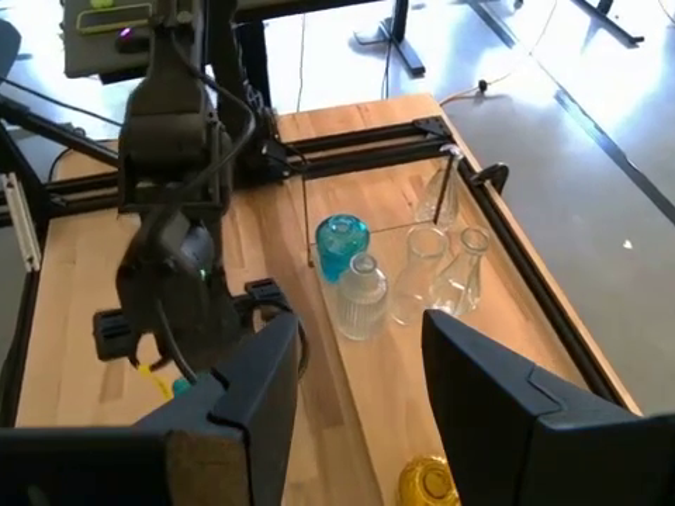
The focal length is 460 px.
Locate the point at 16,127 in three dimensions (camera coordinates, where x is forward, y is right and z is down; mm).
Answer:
(669, -492, -192)

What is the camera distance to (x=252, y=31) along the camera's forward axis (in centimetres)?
99.3

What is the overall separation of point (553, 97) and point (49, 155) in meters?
2.46

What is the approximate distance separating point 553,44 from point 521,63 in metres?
0.34

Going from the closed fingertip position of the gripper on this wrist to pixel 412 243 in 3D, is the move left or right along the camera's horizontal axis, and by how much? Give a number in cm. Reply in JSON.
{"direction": "right", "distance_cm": 7.6}

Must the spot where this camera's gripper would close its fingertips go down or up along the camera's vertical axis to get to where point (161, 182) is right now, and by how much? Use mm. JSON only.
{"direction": "up", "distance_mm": 73}

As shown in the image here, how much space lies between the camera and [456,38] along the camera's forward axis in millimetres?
2888

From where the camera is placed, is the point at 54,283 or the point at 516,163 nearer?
the point at 54,283

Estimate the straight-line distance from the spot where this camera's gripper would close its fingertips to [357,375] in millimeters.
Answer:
468

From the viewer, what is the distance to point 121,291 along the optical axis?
0.999 feet

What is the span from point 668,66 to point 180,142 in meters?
3.24

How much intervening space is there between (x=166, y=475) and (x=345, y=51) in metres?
3.02

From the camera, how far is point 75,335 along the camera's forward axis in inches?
24.76

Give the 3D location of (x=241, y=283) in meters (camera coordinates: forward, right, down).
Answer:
(0.691, -0.147, 0.046)

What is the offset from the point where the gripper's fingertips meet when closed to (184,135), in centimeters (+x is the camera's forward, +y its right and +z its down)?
(22.1, -11.8, -10.5)

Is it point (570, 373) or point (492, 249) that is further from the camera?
point (492, 249)

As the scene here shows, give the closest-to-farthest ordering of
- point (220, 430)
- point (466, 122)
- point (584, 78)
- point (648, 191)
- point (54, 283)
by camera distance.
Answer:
point (220, 430) < point (54, 283) < point (648, 191) < point (466, 122) < point (584, 78)

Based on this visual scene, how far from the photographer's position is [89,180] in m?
0.80

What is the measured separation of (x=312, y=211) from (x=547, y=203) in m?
1.55

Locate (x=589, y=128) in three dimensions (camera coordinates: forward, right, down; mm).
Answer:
(2327, 1262, -624)

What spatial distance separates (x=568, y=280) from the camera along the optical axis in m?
1.75

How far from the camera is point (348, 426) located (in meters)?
0.56

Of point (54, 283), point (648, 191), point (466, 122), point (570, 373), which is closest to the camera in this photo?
point (570, 373)

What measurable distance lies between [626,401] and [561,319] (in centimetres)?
12.5

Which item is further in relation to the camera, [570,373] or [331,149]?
[331,149]

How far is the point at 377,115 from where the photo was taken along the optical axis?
3.085 feet

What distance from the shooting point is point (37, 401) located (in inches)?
22.47
